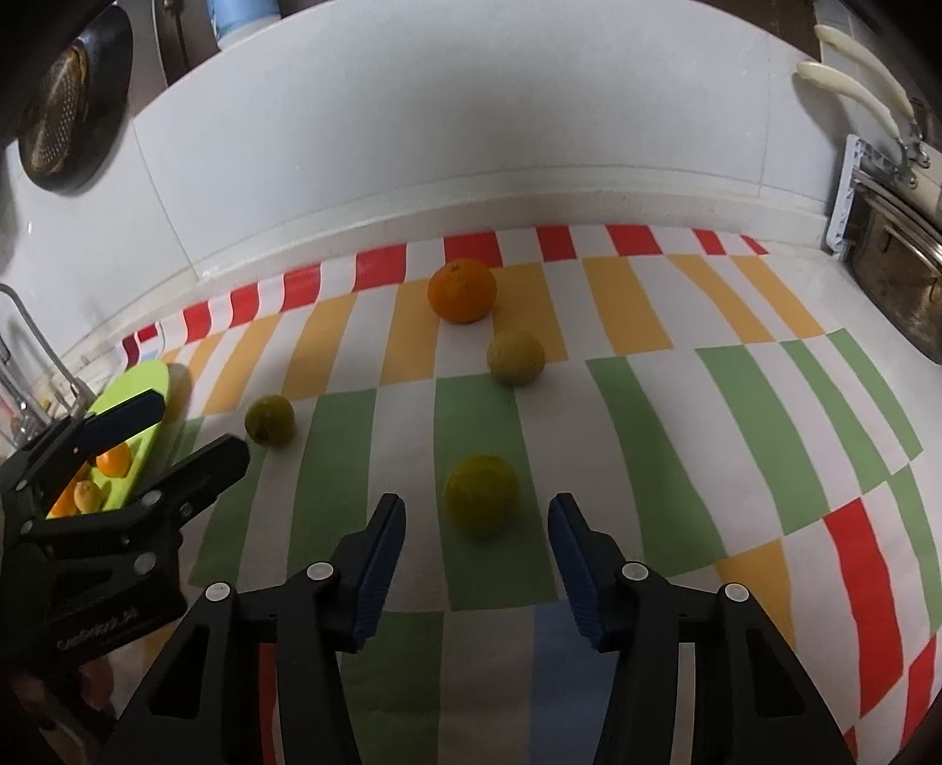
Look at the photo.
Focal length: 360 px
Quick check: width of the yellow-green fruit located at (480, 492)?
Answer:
2.7 centimetres.
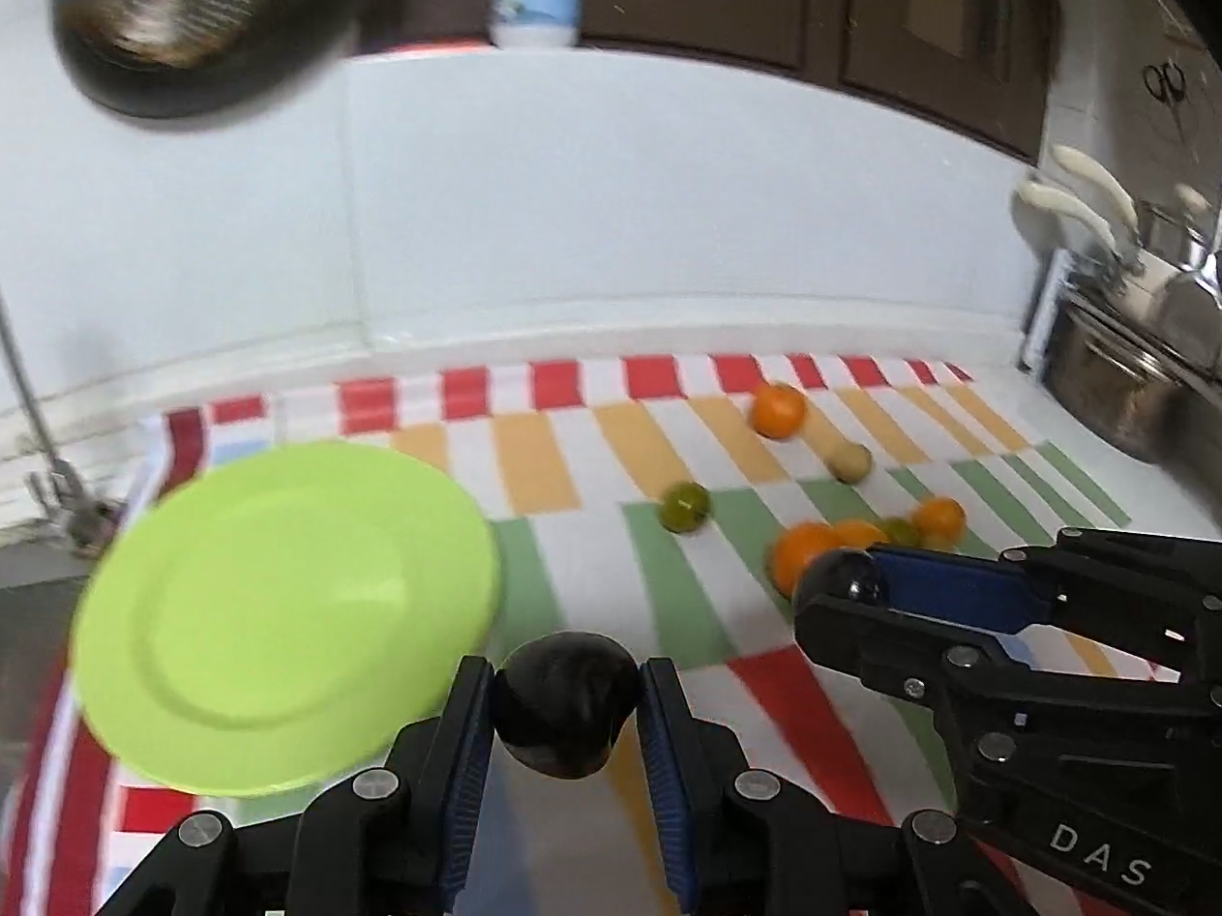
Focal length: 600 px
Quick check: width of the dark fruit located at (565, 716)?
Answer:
2.6 centimetres.
